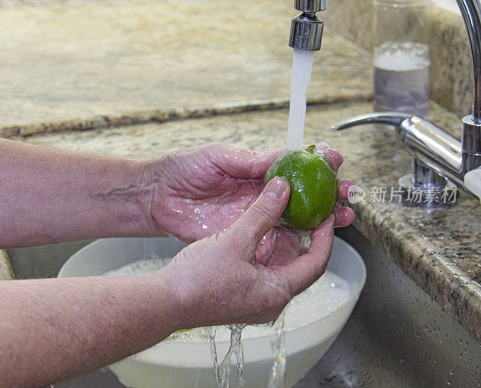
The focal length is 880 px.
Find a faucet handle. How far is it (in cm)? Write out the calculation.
Location: (374, 119)
Edge pixels: (331, 127), (415, 116)
Apparent size = √((415 - 331)² + (127 - 116)²) = 85 px
True size ≈ 7.4 cm
Distance from the camera = focal length · true size / apparent size = 880 · 7.4 / 85 = 76.6 cm
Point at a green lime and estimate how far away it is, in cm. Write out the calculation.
Location: (306, 187)
Edge pixels: (300, 151), (313, 228)
Apparent size = √((313 - 300)² + (228 - 151)²) = 78 px
True size ≈ 5.8 cm
Distance from the camera = focal length · true size / apparent size = 880 · 5.8 / 78 = 65.4 cm
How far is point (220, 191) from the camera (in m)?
0.741
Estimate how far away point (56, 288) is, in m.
0.555
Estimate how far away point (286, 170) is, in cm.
65.7
